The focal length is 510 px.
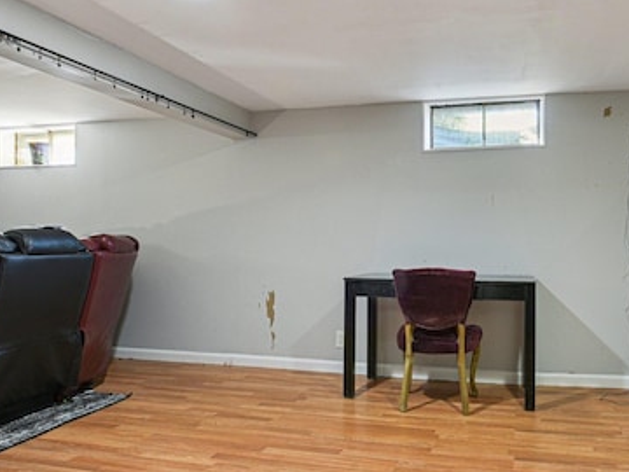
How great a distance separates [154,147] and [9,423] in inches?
98.3

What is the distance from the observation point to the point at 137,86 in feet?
11.0

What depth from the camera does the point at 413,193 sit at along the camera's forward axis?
399 centimetres

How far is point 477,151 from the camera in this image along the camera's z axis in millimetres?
3807

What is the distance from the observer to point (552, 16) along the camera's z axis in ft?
7.76

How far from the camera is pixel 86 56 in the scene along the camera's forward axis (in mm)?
2981

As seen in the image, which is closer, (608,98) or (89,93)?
(608,98)

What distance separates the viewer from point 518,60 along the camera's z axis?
2.96 metres

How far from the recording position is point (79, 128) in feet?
17.0

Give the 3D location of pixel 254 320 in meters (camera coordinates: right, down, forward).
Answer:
(-0.48, 0.72, 4.48)

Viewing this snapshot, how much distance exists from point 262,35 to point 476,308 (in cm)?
238

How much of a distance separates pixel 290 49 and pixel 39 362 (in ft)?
7.86

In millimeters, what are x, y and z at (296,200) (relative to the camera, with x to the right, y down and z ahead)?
(-126, -297, 4365)

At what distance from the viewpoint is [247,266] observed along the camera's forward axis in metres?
4.51

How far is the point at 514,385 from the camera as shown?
11.9 feet

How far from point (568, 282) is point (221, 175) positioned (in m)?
3.00

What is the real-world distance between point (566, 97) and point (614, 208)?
2.95 ft

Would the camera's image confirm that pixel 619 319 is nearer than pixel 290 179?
Yes

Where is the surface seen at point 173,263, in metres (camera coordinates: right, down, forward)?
(-1.19, 0.24, 4.77)

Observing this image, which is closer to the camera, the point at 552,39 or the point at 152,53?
the point at 552,39

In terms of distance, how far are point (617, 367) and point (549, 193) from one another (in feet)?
4.50

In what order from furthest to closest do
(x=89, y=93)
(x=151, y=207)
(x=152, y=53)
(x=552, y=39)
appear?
(x=151, y=207) > (x=89, y=93) > (x=152, y=53) > (x=552, y=39)

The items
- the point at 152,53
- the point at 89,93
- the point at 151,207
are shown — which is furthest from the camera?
the point at 151,207
